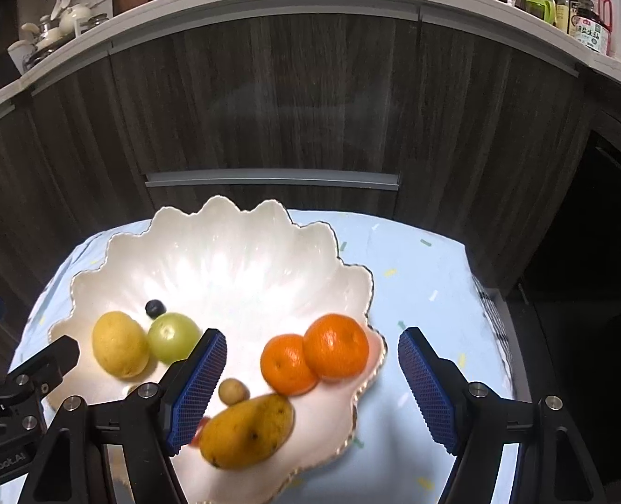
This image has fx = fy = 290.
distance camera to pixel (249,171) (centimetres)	57.0
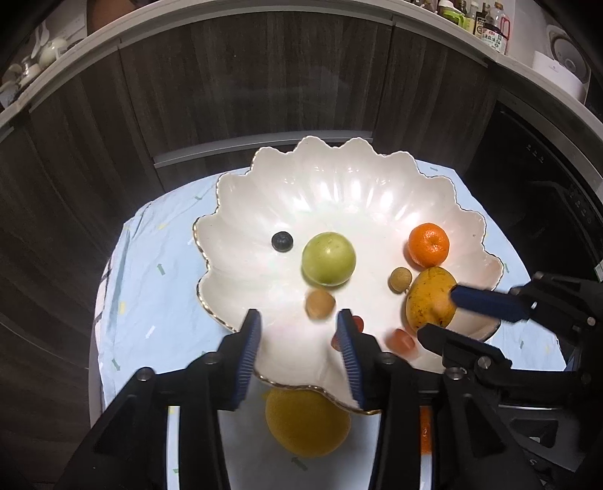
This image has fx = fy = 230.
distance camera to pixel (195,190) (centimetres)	29.8
